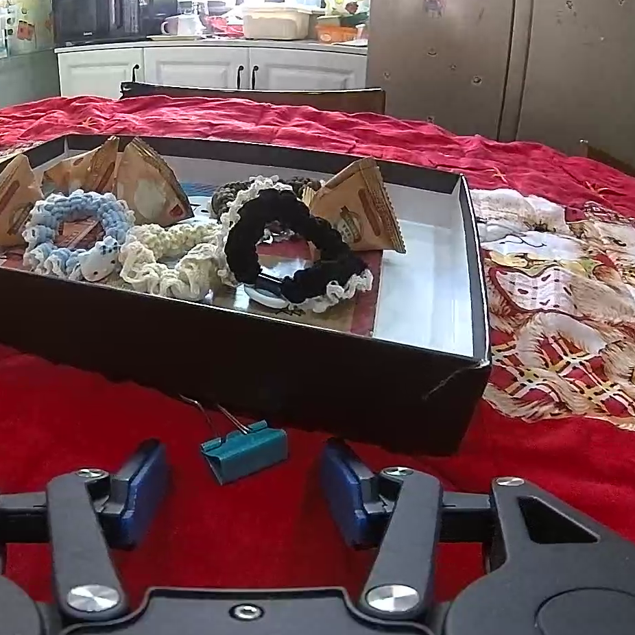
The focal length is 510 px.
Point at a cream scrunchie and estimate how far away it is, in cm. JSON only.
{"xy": [193, 276], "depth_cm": 22.8}
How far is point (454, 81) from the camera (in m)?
1.191
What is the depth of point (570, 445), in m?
0.163
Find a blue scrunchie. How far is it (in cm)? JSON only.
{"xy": [94, 263], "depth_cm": 24.6}
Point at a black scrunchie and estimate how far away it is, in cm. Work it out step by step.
Pixel: (337, 263)
Opposite edges: (238, 216), (326, 286)
Size in pixels = √((326 - 238)² + (286 - 216)²) = 112 px
Actual size ≈ 5.1 cm
Depth = focal length · actual size / size in pixels = 510 · 5.1 / 112 = 23.2 cm
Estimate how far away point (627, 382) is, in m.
0.194
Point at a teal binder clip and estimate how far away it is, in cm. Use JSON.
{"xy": [257, 446], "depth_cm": 16.3}
